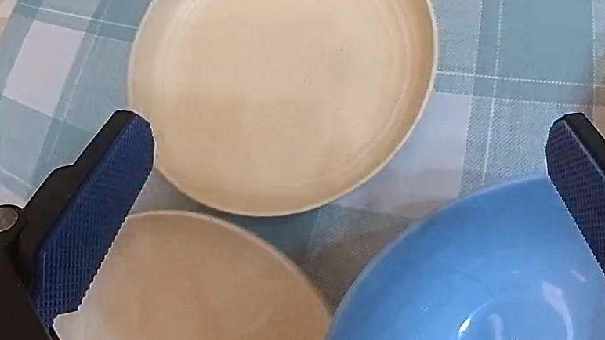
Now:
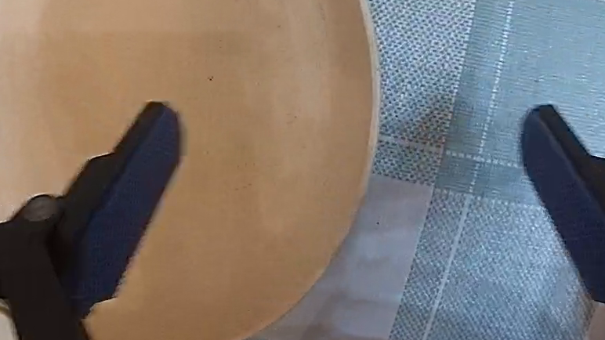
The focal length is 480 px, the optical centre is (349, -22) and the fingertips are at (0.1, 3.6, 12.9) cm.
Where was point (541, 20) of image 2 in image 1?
[519, 5]
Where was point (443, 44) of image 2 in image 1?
[466, 21]
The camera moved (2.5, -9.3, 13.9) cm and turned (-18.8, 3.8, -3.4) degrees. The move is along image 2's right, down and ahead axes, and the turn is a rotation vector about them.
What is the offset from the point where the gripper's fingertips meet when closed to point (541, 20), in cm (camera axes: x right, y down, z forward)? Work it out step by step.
In image 1: (519, 5)
Lens distortion: small
Corrected for the turn = (519, 5) rotated by (18.8, -3.8, 3.4) degrees = (491, -145)
Parallax in y = -145 - 20 = -165 px
Pixels from centre = -145 - (-22) = -123 px
Depth = (focal length * move down - pixels from centre * move ahead) / parallax = (480 * (-9.3) - (-123) * 13.9) / (-165) = (-4464 - (-1709.7)) / (-165) = -2754.3 / (-165) = 16.7 cm
Right of the camera ~ 7.1 cm
Down from the camera ~ 1.6 cm
Offset = (right, down, depth) - fingertips = (7.1, 1.6, 16.7) - (0.1, 3.6, 12.9) = (7.0, -2.0, 3.8) cm
Between the fingers? no
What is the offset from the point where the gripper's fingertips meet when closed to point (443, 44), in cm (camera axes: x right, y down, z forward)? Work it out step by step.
In image 1: (466, 21)
Lens distortion: small
Corrected for the turn = (466, 21) rotated by (18.8, -3.8, 3.4) degrees = (437, -132)
Parallax in y = -132 - 44 = -176 px
Pixels from centre = -132 - (-22) = -110 px
Depth = (focal length * move down - pixels from centre * move ahead) / parallax = (480 * (-9.3) - (-110) * 13.9) / (-176) = (-4464 - (-1529)) / (-176) = -2935 / (-176) = 16.7 cm
Right of the camera = (x - centre x) * depth / focal length = (443 - 349) * 16.7 / 480 = 3.3 cm
Down from the camera = (y - centre y) * depth / focal length = (44 - (-22)) * 16.7 / 480 = 2.3 cm
Offset = (right, down, depth) - fingertips = (3.3, 2.3, 16.7) - (0.1, 3.6, 12.9) = (3.2, -1.3, 3.8) cm
Between the fingers? no
